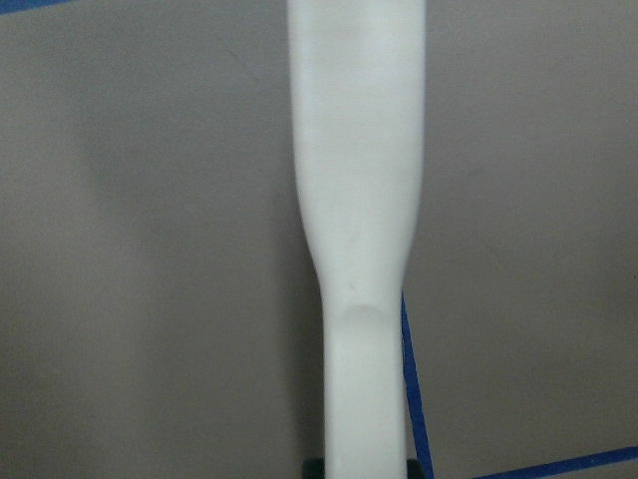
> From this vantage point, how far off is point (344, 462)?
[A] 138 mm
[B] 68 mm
A
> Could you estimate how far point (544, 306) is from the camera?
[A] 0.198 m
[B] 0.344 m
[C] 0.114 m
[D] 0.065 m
B
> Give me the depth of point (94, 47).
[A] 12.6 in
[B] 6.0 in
A
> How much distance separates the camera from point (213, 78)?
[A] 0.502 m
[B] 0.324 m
B
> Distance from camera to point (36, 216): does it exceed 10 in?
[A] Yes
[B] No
A
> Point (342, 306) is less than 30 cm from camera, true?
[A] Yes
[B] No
A
